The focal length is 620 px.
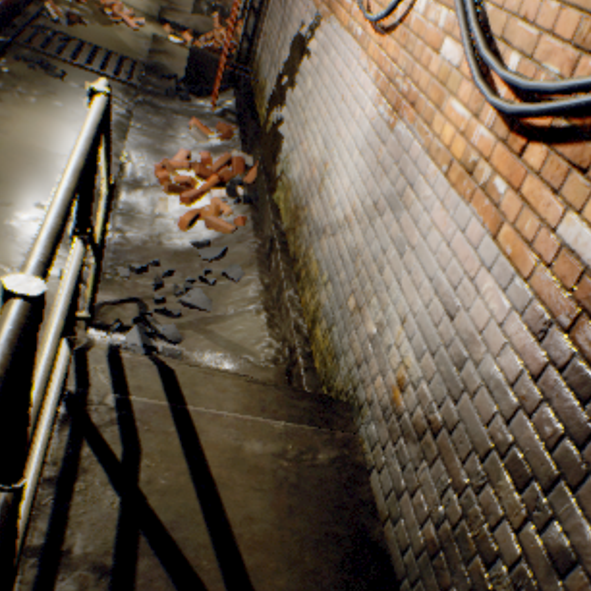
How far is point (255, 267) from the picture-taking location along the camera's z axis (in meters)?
5.61

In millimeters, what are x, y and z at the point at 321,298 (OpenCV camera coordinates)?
(198, 52, 4316)

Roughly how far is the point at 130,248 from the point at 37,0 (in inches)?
312

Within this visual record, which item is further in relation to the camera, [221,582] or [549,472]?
[221,582]

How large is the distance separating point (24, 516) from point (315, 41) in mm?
5260

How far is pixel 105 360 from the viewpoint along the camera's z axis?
306 cm

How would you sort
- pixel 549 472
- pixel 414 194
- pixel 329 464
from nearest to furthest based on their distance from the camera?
pixel 549 472
pixel 329 464
pixel 414 194

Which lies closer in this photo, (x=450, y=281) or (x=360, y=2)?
(x=450, y=281)

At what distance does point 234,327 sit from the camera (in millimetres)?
4885

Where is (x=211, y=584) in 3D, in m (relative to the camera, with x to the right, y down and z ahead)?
(-0.30, 1.05, 2.14)

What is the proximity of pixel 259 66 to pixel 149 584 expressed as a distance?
337 inches

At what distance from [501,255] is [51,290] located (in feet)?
12.8

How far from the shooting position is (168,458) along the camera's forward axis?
2.62 meters

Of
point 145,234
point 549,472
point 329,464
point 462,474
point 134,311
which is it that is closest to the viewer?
point 549,472

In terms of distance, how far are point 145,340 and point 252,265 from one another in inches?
54.7

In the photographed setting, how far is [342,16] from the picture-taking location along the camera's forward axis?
5.36 meters

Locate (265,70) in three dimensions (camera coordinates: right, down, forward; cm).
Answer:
(-31, -283, 898)

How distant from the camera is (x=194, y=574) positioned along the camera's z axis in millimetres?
2152

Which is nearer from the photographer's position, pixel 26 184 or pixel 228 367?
pixel 228 367

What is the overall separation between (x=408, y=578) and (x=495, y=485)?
67 centimetres

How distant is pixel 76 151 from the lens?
1.80m

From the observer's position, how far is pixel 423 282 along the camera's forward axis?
111 inches

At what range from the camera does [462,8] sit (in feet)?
9.37
